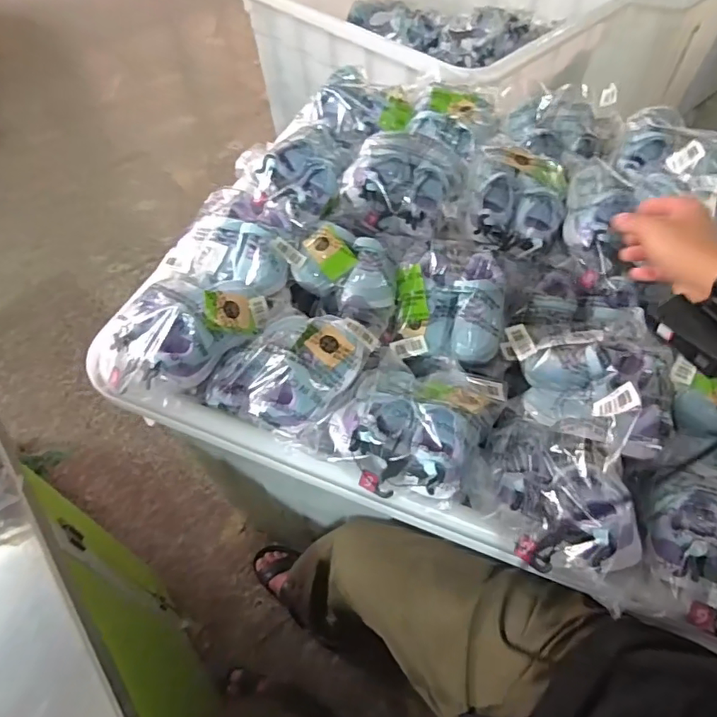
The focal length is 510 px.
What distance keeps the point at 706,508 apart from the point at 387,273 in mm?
464

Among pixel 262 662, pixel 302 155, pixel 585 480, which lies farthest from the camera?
pixel 262 662

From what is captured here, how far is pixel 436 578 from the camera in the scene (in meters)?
0.582

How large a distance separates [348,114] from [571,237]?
422mm

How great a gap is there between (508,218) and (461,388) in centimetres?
31.1

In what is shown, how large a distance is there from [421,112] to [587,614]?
743mm

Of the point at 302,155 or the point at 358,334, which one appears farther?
the point at 302,155

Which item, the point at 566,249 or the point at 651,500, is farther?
the point at 566,249

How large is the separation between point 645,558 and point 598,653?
0.347ft

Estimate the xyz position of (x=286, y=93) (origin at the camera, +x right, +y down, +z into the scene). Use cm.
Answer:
(-24.4, -90.0, 175.0)

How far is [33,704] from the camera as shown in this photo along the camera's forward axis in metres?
0.403

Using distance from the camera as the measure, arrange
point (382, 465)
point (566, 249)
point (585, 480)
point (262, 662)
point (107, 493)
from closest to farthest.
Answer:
1. point (585, 480)
2. point (382, 465)
3. point (566, 249)
4. point (262, 662)
5. point (107, 493)

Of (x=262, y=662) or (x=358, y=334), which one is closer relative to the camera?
(x=358, y=334)

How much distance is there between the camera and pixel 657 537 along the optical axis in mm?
518

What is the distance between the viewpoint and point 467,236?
777mm

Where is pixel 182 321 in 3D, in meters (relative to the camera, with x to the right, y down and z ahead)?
(-0.209, -0.044, 0.611)

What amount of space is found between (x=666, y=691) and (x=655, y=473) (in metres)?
0.226

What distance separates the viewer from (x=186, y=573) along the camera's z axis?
1.127 metres

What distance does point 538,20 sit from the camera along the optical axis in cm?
159.1

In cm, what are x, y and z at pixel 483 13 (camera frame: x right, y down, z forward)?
(36.2, -100.1, 149.5)

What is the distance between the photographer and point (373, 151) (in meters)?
0.794

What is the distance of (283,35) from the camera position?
5.154 feet

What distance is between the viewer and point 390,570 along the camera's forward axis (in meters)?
0.629
